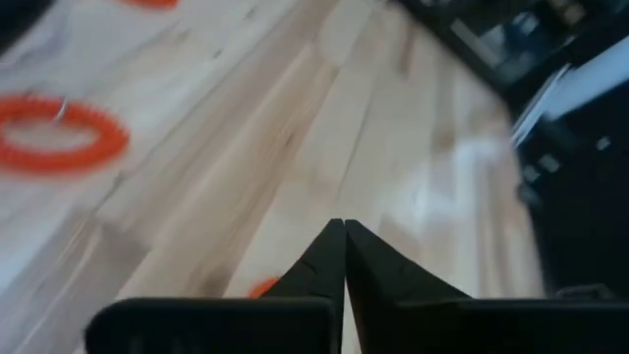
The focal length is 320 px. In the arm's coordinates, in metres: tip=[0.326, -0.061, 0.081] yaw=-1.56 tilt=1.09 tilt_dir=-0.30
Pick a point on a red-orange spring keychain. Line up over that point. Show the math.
Red-orange spring keychain: pixel (23, 108)
Going straight down, the gripper lands at: (248, 304)
Offset right in the image ≈ -0.131 m
Offset up in the image ≈ 0.070 m
Image right, in the arm's axes = (cos(yaw), sin(yaw)) = (cos(-1.56), sin(-1.56)) = (0.011, -1.000)
Image up, in the arm's axes = (-sin(yaw), cos(yaw)) = (1.000, 0.011)
Move = offset right * image right + offset up * image up = -0.131 * (0.011, -1.000) + 0.070 * (1.000, 0.011) = (0.069, 0.132) m
New position = tip + move = (0.326, -0.061) + (0.069, 0.132) = (0.395, 0.071) m
Length of the move = sqrt(0.069^2 + 0.132^2) = 0.149 m
Lined up already (within 0.02 m)? 0.149 >= 0.02, so no
